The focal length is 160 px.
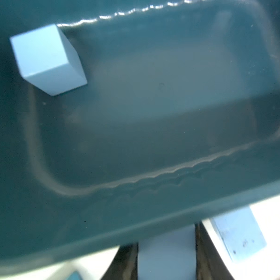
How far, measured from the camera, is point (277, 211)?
11.1cm

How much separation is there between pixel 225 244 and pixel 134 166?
84 mm

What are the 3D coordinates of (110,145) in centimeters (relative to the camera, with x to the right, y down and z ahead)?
(-2.2, 0.4, 13.1)

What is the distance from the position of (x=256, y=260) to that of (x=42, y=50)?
209 millimetres

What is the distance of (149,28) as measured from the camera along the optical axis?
0.138 meters

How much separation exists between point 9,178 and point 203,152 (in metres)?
0.133

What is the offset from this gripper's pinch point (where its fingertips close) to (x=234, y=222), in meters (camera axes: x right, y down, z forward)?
(0.049, 0.006, 0.007)

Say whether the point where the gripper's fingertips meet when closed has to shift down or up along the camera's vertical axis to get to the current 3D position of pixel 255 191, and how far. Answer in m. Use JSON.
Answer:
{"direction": "up", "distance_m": 0.029}

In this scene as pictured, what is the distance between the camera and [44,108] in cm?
14.1

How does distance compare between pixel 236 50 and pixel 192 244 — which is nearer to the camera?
pixel 192 244

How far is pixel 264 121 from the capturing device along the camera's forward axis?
11.8 centimetres

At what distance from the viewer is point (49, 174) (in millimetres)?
133

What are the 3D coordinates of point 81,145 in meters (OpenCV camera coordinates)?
(-0.044, 0.004, 0.134)

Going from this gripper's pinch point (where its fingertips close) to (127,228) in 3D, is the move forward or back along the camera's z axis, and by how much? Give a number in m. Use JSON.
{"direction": "back", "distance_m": 0.028}

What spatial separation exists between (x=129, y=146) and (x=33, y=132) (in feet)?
0.239

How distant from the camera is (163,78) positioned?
0.435ft

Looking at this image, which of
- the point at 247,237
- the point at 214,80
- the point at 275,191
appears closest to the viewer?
the point at 275,191

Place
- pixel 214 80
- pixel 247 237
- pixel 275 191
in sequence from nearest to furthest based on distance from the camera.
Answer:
pixel 275 191, pixel 247 237, pixel 214 80

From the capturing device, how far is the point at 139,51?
0.137 metres

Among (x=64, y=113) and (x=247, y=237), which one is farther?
(x=64, y=113)

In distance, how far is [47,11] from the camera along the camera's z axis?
132mm

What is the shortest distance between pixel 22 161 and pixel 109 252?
87 mm

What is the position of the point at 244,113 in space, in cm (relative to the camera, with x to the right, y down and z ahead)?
(9.0, -2.1, 12.1)

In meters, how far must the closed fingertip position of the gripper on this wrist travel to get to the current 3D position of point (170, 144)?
0.056

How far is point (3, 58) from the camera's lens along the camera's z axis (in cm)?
13.1

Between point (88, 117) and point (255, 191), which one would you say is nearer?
point (255, 191)
